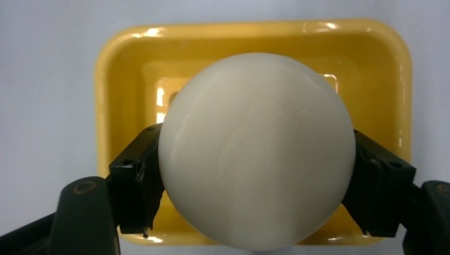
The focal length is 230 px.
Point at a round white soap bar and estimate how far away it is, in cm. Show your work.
Position in the image: (257, 139)
Endpoints: (188, 221), (326, 83)
Size in the image = √((326 - 188)² + (221 - 83)²) = 195 px
True size ≈ 5.7 cm
Distance from the camera = focal length × true size / size in the image = 230 × 5.7 / 195 = 6.7 cm
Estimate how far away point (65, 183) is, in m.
0.136
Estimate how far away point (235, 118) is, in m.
0.063
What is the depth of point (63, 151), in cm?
13.5
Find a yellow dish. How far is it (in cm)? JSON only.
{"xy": [351, 50], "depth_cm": 10.1}
